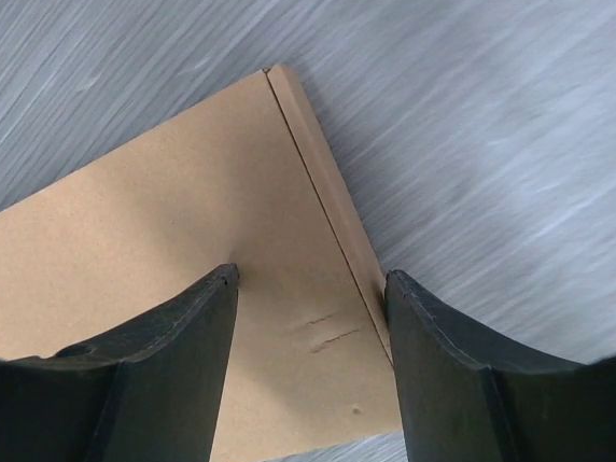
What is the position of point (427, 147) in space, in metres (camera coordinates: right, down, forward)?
(0.046, -0.032, 0.161)

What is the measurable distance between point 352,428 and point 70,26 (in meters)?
0.199

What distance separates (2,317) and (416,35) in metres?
0.204

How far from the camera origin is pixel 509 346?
8.1cm

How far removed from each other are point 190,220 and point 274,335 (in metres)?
0.052

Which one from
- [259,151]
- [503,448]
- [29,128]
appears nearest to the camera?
[503,448]

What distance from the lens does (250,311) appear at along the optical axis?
156mm

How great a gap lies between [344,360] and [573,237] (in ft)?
0.325

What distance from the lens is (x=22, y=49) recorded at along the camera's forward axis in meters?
0.183

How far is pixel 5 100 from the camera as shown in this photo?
7.49 inches

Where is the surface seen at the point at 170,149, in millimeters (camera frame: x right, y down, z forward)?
(-47, -28, 145)

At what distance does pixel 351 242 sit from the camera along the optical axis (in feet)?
0.466

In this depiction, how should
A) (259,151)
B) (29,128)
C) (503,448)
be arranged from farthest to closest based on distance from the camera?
(29,128)
(259,151)
(503,448)

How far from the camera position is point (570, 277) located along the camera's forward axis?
0.162m

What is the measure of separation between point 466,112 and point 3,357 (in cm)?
22.0

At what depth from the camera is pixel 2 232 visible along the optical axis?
170 millimetres

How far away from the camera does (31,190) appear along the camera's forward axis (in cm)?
19.9

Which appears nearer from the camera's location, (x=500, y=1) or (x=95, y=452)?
(x=95, y=452)

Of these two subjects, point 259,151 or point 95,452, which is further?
point 259,151

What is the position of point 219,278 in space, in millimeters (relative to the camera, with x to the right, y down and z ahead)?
(-28, 15, 132)

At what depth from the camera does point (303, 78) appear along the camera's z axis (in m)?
0.163

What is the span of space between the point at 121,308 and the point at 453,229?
0.135 metres

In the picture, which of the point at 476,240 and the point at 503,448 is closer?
the point at 503,448
